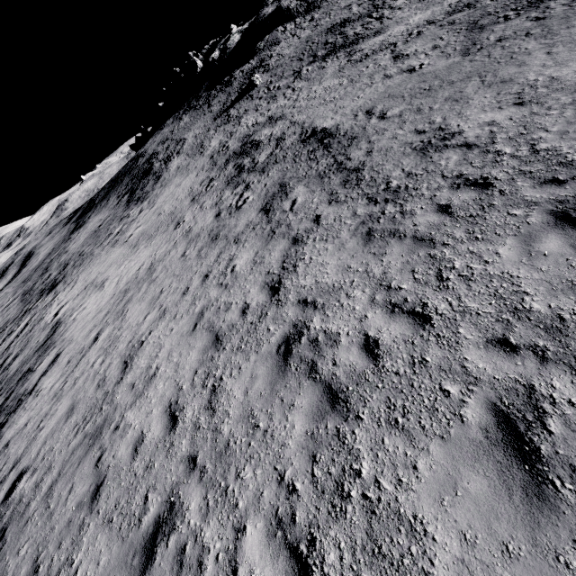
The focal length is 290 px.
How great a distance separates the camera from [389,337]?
17.5 ft

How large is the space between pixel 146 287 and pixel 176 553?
1154 centimetres

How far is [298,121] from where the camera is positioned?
68.3ft

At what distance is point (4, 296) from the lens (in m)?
42.9

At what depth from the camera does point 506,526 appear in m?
3.05

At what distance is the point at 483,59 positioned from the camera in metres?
12.2

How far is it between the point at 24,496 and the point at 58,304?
17.2m

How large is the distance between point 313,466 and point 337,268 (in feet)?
15.0

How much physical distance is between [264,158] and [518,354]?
1868 cm

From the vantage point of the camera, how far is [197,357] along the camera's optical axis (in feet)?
26.0

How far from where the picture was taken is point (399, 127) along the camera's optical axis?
11945 mm

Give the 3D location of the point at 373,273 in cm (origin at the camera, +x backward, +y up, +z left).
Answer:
(-673, 35, -201)

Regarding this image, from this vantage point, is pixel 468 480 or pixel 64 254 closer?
pixel 468 480

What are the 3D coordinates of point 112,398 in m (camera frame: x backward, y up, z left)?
(-8.69, -3.33, 5.31)

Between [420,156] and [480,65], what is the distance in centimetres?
676

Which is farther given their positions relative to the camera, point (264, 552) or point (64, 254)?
point (64, 254)

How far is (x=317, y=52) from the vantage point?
31.8m

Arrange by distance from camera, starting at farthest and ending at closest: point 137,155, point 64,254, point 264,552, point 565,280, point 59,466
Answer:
point 137,155, point 64,254, point 59,466, point 565,280, point 264,552

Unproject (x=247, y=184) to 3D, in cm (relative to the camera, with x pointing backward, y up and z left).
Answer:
(-1734, 621, 247)

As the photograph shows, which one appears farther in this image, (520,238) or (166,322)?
(166,322)

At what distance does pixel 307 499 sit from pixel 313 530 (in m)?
0.36

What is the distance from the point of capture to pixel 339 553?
3576mm

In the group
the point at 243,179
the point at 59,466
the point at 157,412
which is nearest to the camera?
the point at 157,412
